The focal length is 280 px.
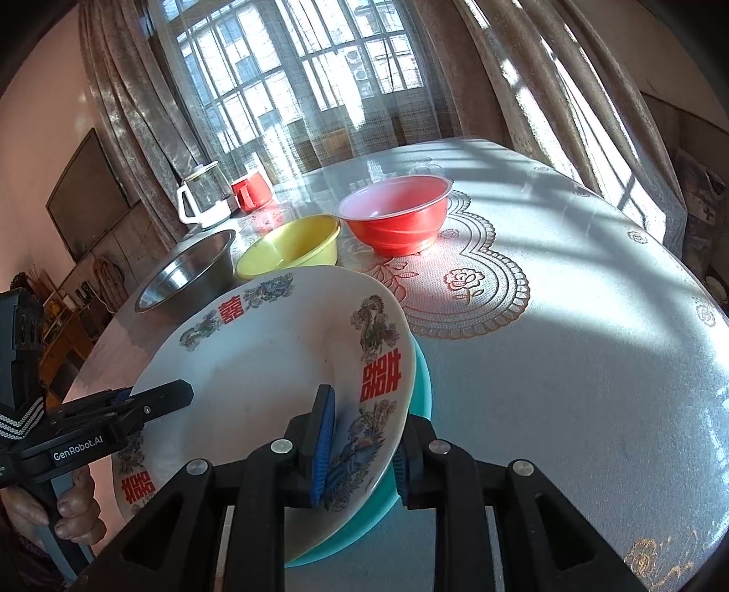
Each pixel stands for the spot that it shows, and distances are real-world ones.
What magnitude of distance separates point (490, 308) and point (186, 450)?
8.93 inches

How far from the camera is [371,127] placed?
0.884 m

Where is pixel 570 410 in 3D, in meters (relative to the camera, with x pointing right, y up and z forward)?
(0.112, -0.049, 0.111)

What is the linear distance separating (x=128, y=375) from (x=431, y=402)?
0.370 m

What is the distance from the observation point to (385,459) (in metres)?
0.078

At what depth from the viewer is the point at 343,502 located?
0.241ft

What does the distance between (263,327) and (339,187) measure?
431mm

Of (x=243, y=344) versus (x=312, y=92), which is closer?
(x=243, y=344)

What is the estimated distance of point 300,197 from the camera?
56.1cm

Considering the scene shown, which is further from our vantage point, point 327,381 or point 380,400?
point 327,381

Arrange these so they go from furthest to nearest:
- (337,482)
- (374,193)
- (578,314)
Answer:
(374,193) > (578,314) > (337,482)

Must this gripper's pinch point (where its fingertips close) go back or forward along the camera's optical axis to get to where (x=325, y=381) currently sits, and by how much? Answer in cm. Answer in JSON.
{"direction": "forward", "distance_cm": 2.3}

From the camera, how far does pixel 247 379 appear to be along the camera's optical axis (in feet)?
0.571

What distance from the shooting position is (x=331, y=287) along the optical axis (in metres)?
0.175

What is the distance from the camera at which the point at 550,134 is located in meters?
0.545

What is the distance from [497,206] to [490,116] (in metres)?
0.716

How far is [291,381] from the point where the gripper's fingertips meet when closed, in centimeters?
5.4

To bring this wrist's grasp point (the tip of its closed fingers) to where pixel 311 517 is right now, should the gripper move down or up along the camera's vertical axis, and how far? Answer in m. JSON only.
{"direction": "down", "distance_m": 0.028}

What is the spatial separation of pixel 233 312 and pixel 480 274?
197 mm

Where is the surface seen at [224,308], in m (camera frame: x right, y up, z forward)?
(-0.105, 0.007, 0.203)

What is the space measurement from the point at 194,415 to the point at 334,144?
107.9cm

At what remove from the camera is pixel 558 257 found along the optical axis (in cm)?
19.6

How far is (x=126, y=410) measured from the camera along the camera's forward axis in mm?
117

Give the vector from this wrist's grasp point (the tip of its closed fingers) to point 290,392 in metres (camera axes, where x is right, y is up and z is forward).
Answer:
(-0.041, -0.007, 0.029)

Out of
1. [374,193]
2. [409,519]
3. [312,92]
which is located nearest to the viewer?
[409,519]

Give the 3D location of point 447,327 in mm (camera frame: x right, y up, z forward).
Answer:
(59, -6, 182)

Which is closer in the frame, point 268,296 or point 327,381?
point 327,381
